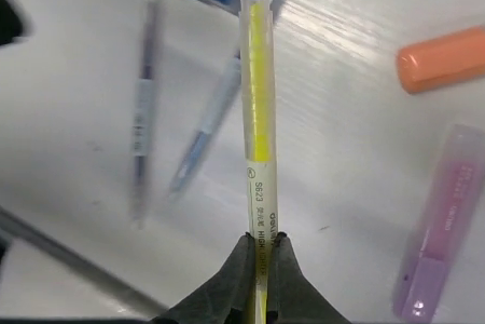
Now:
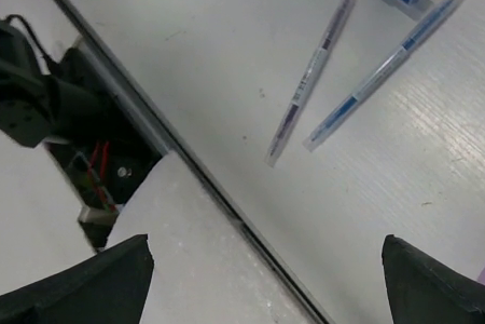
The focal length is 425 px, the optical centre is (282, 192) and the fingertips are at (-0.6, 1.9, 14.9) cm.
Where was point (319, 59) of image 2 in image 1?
[146, 94]
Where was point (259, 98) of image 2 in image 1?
[94, 152]
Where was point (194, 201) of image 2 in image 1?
[67, 287]
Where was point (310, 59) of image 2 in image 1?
[135, 97]
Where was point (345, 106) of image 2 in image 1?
[198, 144]
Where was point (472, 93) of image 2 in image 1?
[332, 96]
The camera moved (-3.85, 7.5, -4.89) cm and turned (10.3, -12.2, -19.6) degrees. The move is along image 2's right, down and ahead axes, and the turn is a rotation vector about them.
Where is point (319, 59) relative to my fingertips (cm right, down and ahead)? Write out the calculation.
In image 1: (146, 94)
Lens distortion: small
Corrected for the turn = (146, 94) rotated by (-10.3, 12.2, 19.6) degrees = (267, 151)
Parallax in y = 151 - 59 = 92 px
Pixels from centre = 151 - 192 = -41 px
Depth = (focal length * move down - pixels from centre * move ahead) / parallax = (425 * 7.5 - (-41) * (-4.89)) / 92 = (3187.5 - 200.49) / 92 = 2987.01 / 92 = 32.5 cm
Right of the camera = (x - centre x) * depth / focal length = (319 - 282) * 32.5 / 425 = 2.8 cm
Down from the camera = (y - centre y) * depth / focal length = (59 - 192) * 32.5 / 425 = -10.2 cm
Offset = (right, down, depth) - fingertips = (2.8, -10.2, 32.5) - (-0.6, 1.9, 14.9) = (3.4, -12.1, 17.6) cm
Between the fingers? no
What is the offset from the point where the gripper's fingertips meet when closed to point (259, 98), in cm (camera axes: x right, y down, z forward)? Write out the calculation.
In image 1: (94, 152)
Lens distortion: small
Corrected for the turn = (94, 152) rotated by (-10.3, 12.2, 19.6) degrees = (204, 186)
Parallax in y = 186 - 98 = 88 px
Pixels from centre = 186 - 192 = -6 px
Depth = (focal length * move down - pixels from centre * move ahead) / parallax = (425 * 7.5 - (-6) * (-4.89)) / 88 = (3187.5 - 29.34) / 88 = 3158.16 / 88 = 35.9 cm
Right of the camera = (x - centre x) * depth / focal length = (259 - 282) * 35.9 / 425 = -1.9 cm
Down from the camera = (y - centre y) * depth / focal length = (98 - 192) * 35.9 / 425 = -7.9 cm
Offset = (right, down, depth) - fingertips = (-1.9, -7.9, 35.9) - (-0.6, 1.9, 14.9) = (-1.3, -9.8, 21.0) cm
Between the fingers? no
